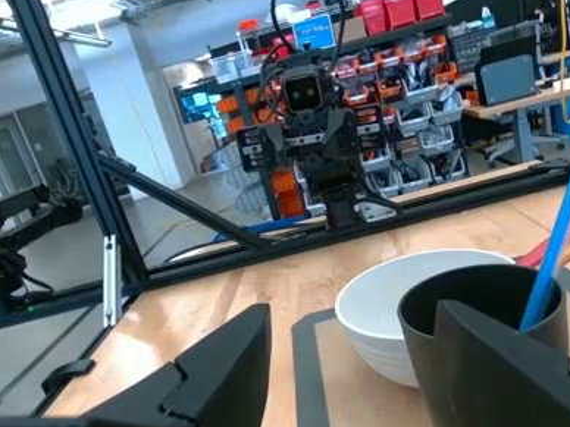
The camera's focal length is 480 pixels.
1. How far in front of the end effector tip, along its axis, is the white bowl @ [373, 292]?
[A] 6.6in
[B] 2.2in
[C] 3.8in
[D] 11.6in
[D] 11.6in
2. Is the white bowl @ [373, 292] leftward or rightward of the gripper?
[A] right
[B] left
[A] right
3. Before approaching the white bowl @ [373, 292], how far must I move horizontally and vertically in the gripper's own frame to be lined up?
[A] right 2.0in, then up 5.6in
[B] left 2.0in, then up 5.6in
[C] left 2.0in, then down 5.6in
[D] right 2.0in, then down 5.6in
[D] right 2.0in, then down 5.6in
